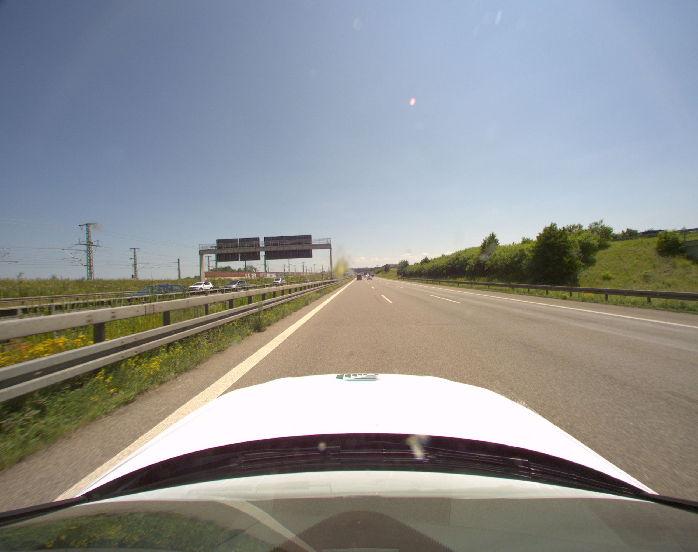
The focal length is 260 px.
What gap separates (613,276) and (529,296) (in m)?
19.1

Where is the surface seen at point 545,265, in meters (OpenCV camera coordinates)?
(23.06, -1.07, 31.48)

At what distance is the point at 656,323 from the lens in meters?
8.02

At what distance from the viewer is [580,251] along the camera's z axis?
33.6 m

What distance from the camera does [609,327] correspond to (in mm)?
7452

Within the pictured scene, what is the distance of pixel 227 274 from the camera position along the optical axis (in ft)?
242

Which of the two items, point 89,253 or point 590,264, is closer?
point 590,264

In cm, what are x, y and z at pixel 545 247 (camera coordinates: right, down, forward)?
(2229, -308, 3043)

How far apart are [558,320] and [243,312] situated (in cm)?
1004

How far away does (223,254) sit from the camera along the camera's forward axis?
49421 millimetres

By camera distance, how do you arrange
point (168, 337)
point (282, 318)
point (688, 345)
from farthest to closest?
point (282, 318) > point (688, 345) > point (168, 337)

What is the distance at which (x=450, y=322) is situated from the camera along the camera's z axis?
8.59 meters

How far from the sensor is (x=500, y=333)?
6794mm

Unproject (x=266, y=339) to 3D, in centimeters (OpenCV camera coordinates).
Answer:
(-220, 160, 656)

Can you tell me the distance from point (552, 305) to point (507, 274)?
106 feet

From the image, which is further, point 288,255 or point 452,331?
point 288,255

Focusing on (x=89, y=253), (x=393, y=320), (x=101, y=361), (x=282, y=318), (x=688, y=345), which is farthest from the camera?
(x=89, y=253)

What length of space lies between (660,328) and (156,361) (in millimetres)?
11935

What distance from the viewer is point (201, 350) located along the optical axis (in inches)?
198

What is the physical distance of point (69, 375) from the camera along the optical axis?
2.95m

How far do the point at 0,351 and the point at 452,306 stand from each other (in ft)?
45.2

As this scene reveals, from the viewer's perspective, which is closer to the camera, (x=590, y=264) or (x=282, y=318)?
(x=282, y=318)

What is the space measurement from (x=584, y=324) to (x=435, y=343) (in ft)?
18.2
